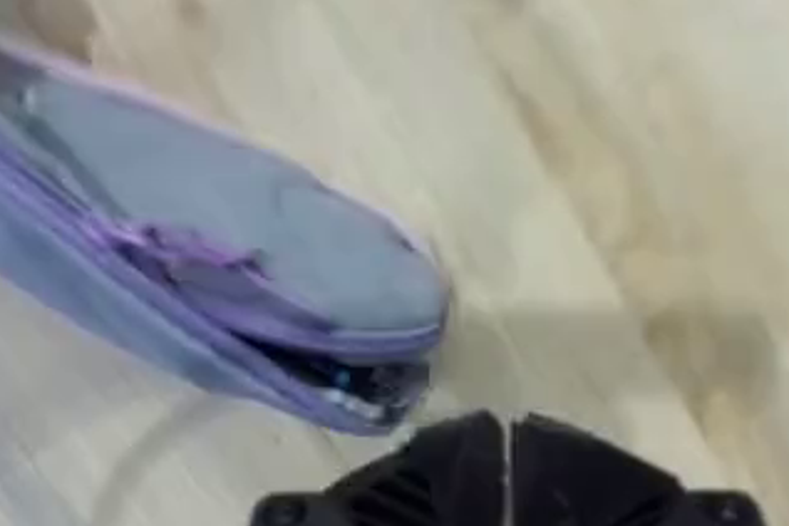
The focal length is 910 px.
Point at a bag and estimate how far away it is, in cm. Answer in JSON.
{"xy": [177, 236], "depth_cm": 26.3}
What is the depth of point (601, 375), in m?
0.374
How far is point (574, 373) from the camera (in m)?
0.373
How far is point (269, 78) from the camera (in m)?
0.343
